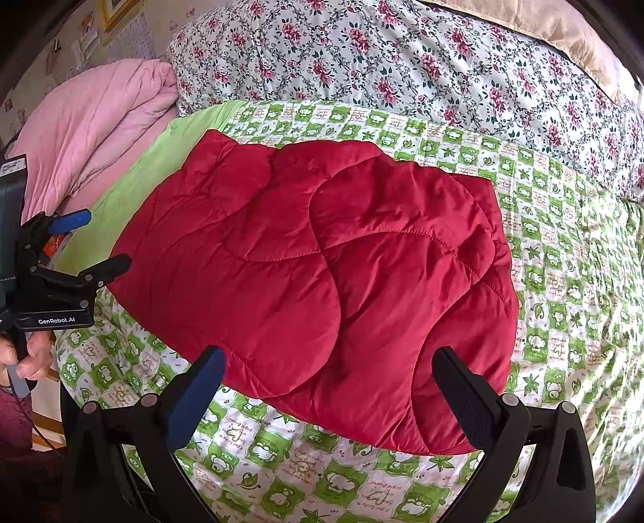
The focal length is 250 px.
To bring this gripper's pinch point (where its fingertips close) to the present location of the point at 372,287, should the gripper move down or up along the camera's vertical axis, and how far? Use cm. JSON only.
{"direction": "up", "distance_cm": 2.7}

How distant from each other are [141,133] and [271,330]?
0.829 metres

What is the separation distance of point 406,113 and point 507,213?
0.983ft

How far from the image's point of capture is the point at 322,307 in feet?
0.596

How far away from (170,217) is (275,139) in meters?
0.326

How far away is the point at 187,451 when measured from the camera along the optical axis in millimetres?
200

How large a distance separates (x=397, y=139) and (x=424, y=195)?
266mm

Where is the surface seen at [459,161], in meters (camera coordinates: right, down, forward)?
(0.247, -0.213, 0.378)

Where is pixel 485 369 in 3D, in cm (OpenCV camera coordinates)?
(11.9, 7.0, 14.8)

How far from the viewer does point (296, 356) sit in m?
0.176

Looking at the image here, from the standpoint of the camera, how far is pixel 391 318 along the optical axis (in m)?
0.171

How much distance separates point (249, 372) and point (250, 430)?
0.093 m

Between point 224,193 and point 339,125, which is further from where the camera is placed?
point 339,125

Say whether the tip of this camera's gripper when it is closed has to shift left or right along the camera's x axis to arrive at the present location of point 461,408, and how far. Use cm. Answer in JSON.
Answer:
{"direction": "right", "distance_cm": 5.0}

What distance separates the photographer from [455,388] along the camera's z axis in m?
0.080

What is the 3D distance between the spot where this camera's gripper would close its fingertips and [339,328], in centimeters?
4.8

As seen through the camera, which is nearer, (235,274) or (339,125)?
(235,274)

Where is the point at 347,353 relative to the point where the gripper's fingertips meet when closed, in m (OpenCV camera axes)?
(0.013, 0.020, 0.041)

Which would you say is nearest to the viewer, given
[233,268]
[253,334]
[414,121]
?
[253,334]

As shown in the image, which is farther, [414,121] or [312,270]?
[414,121]

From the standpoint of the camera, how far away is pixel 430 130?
0.407 metres

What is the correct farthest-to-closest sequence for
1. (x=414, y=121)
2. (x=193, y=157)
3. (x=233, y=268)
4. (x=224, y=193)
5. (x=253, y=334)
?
(x=414, y=121) > (x=193, y=157) > (x=224, y=193) > (x=233, y=268) > (x=253, y=334)

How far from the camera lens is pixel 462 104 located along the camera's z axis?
35.0 cm

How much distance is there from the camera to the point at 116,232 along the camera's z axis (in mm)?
408

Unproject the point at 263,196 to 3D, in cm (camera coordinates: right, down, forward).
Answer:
(-6.7, -8.5, 24.9)

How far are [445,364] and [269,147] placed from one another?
35.9 cm

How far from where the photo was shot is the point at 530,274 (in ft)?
0.835
